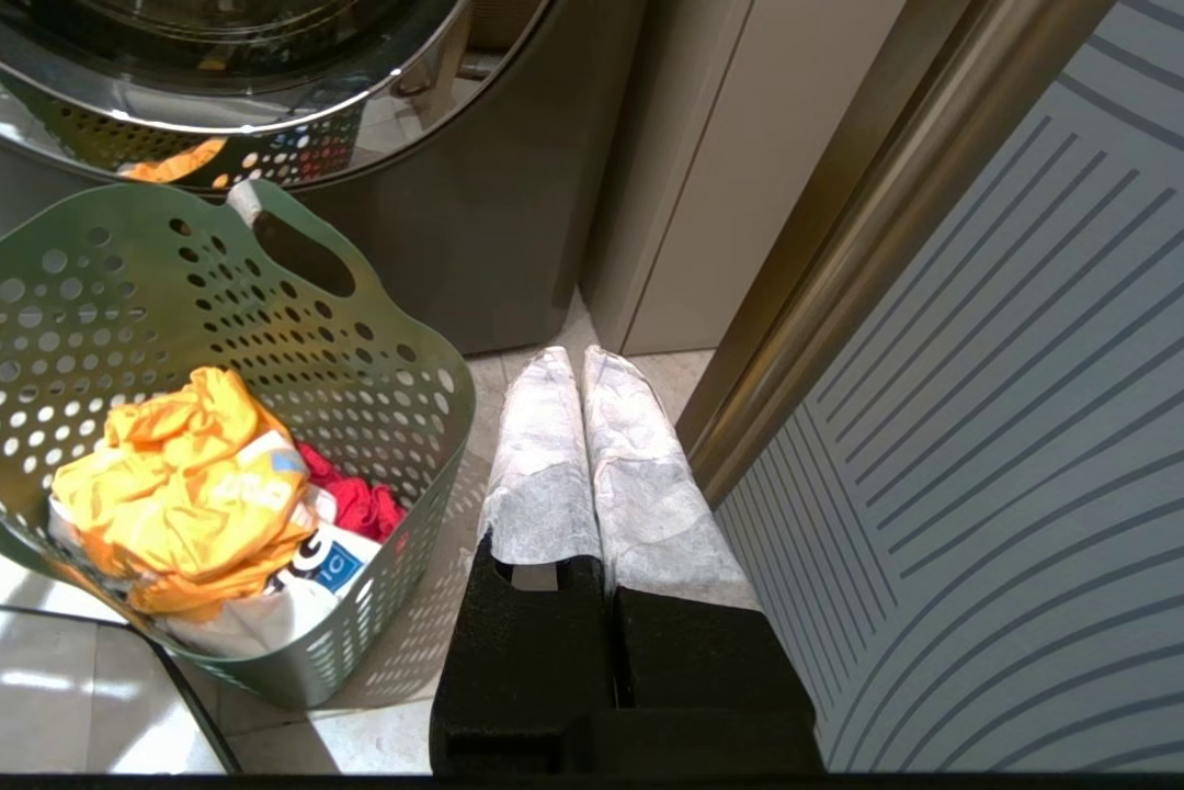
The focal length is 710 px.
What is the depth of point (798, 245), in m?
0.316
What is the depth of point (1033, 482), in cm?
23.8
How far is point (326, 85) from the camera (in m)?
0.570
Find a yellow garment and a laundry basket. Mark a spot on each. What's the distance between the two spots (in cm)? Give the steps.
Yellow garment: at (188, 525), depth ~ 62.0 cm
Laundry basket: at (134, 292), depth ~ 64.5 cm
Gap across the image ~ 21.6 cm
Depth gap = 64.5 - 62.0 = 2.5 cm
Distance = sqrt(gap across the image**2 + depth gap**2) = sqrt(21.6**2 + 2.5**2) = 21.7 cm
